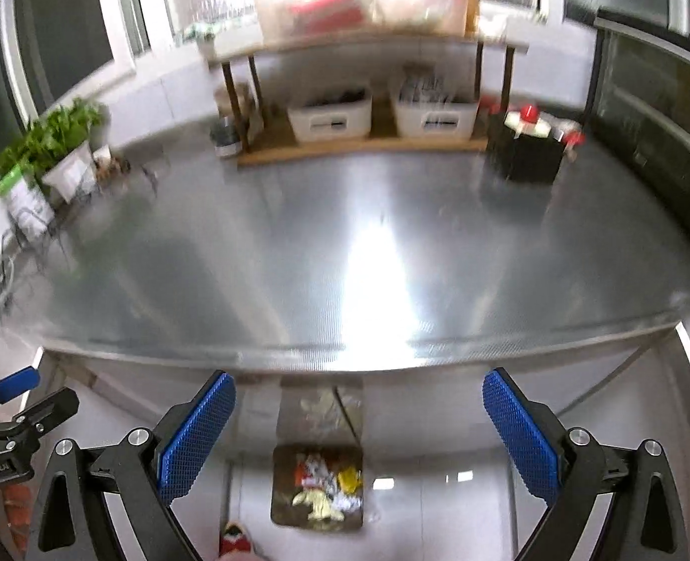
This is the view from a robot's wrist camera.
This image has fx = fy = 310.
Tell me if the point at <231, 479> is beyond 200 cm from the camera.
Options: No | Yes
No

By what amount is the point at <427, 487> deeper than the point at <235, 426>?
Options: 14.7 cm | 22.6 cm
22.6 cm

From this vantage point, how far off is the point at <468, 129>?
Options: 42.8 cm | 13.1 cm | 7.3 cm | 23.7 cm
42.8 cm

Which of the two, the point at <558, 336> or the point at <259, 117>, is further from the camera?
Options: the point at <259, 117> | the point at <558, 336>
the point at <259, 117>

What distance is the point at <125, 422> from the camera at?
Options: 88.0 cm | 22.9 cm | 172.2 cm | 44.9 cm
44.9 cm

